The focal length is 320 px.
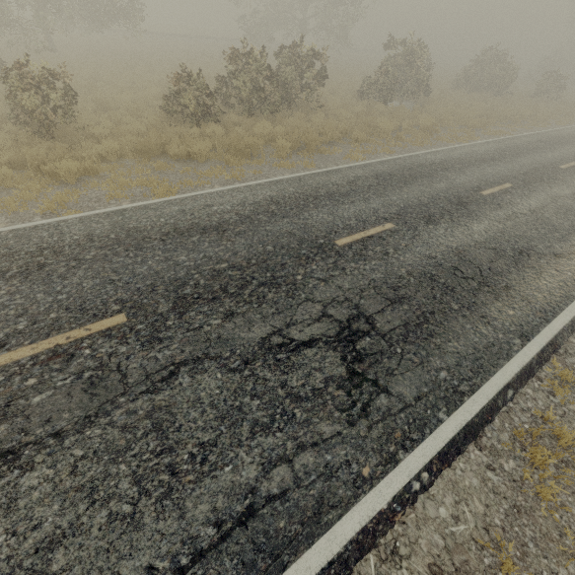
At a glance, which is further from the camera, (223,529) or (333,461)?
(333,461)

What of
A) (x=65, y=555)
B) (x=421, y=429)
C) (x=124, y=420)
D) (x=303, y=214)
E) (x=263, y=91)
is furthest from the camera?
(x=263, y=91)

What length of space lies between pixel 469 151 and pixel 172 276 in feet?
43.7

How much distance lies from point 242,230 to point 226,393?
3.75 metres

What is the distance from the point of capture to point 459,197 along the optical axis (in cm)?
889

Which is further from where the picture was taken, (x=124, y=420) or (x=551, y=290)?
(x=551, y=290)

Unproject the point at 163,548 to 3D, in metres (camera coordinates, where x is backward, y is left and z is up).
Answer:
(-2.74, 1.06, -2.24)

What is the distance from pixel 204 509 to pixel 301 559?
968 mm

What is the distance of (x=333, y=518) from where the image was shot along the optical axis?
3026 millimetres

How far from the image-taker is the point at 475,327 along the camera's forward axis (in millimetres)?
5077

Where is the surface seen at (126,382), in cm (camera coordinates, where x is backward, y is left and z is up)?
(-382, 192, -113)

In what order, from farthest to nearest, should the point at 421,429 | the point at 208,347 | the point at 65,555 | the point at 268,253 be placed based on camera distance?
the point at 268,253, the point at 208,347, the point at 421,429, the point at 65,555

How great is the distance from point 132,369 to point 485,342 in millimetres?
5097

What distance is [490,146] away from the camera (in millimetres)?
13814

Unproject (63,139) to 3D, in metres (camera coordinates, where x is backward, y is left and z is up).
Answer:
(-10.07, 7.05, 4.67)

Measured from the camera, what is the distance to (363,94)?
1959 centimetres

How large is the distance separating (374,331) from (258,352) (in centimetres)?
179

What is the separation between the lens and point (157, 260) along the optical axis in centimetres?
562

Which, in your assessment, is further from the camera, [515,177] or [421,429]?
[515,177]

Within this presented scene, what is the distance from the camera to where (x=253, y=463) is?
330 cm

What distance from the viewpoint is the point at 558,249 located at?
726cm

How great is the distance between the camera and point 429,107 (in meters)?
19.5
